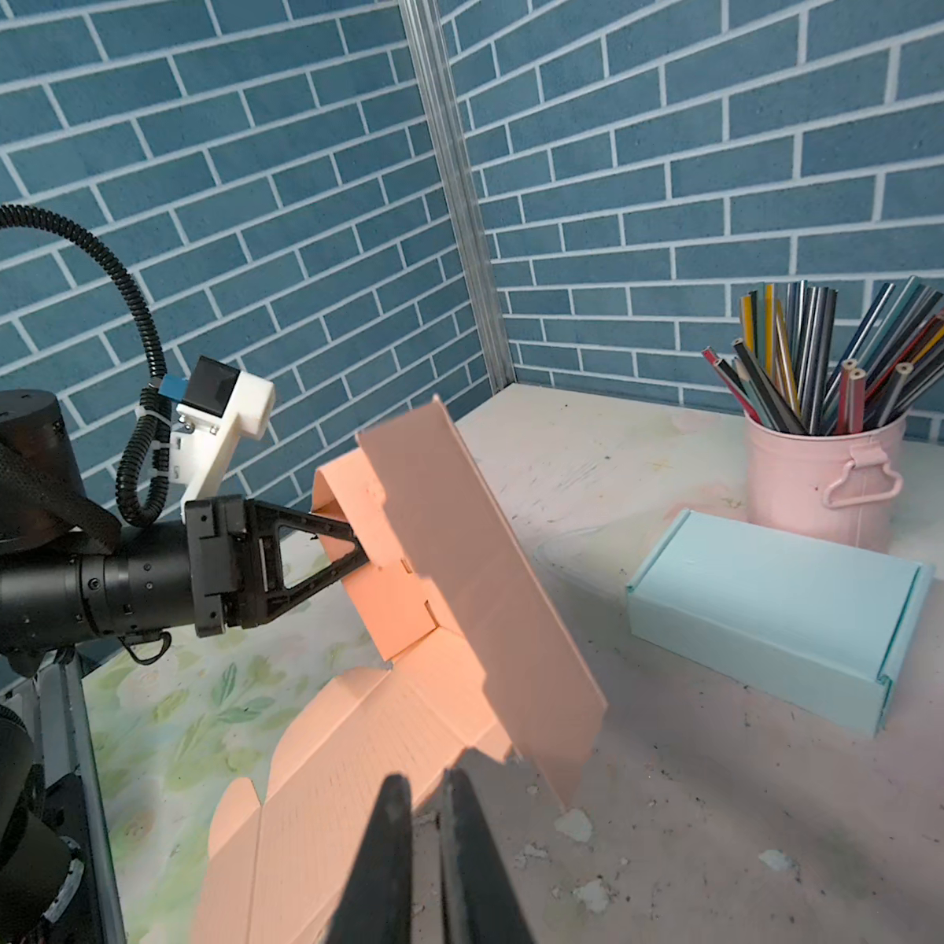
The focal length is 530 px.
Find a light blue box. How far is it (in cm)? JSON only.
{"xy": [806, 631], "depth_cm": 32.8}
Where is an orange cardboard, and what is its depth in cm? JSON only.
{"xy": [355, 739], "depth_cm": 28.3}
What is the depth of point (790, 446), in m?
0.363
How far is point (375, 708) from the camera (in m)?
0.297
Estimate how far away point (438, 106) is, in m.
0.747
